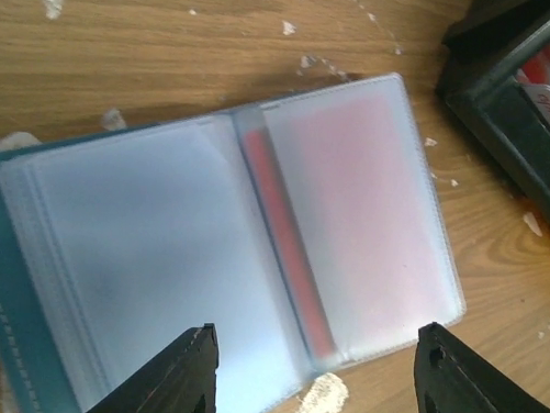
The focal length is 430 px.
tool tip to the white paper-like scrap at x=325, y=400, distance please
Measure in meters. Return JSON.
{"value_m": 0.084}

